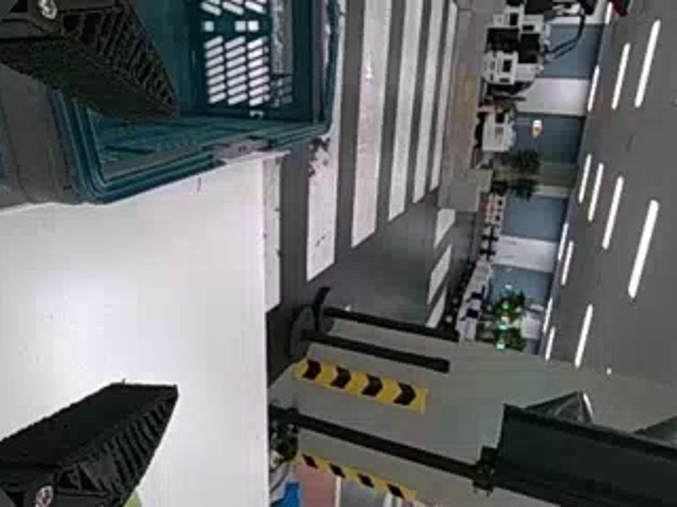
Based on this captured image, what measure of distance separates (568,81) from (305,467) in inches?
544.33

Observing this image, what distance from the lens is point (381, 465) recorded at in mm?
2684

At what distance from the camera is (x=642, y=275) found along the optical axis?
5491mm

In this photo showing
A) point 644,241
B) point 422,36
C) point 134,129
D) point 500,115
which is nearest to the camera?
point 134,129

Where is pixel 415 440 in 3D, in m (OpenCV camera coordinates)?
(0.434, 1.052, 2.562)

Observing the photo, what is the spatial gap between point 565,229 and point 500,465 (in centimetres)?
1350.0

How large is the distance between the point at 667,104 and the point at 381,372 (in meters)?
5.56

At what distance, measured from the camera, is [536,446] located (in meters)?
1.60

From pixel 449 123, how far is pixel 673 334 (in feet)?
12.31

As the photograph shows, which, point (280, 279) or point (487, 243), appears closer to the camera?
point (280, 279)

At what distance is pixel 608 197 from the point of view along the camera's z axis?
27.364 ft

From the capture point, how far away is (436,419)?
2.49 m

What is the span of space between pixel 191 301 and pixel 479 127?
9.02m

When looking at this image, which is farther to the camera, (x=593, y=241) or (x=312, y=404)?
(x=593, y=241)

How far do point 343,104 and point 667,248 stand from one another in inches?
161.91

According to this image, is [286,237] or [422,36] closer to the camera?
[286,237]

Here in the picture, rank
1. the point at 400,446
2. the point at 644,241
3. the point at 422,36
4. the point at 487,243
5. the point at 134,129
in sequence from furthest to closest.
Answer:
the point at 487,243
the point at 644,241
the point at 422,36
the point at 400,446
the point at 134,129

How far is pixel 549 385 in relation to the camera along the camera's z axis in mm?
2689

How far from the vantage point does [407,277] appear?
17.834 ft

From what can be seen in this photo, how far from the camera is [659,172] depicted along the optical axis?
559.1 centimetres

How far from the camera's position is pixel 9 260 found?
349mm

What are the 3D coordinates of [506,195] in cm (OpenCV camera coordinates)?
(527.4, -182.7, 1423.2)

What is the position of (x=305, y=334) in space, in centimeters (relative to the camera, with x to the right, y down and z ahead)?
(-18.9, 47.3, 267.7)
